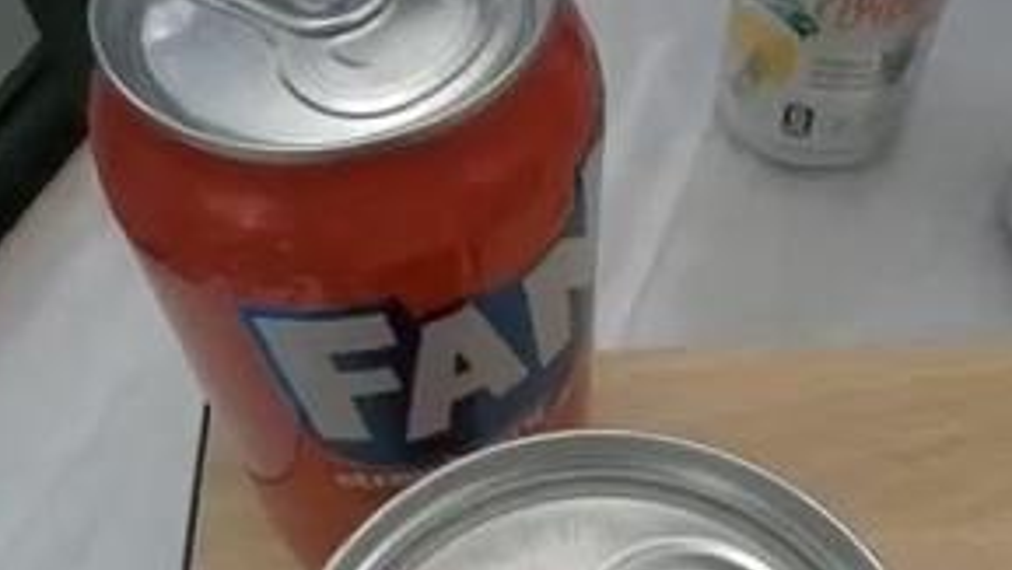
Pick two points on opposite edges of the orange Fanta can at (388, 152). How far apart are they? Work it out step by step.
True size ~ 6.1 cm
Opposite edges: (147, 276), (593, 49)
Size in the image = sqrt((593 - 147)**2 + (276 - 49)**2) = 500 px
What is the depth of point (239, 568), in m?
0.225
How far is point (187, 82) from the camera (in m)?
0.126
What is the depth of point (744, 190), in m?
0.331
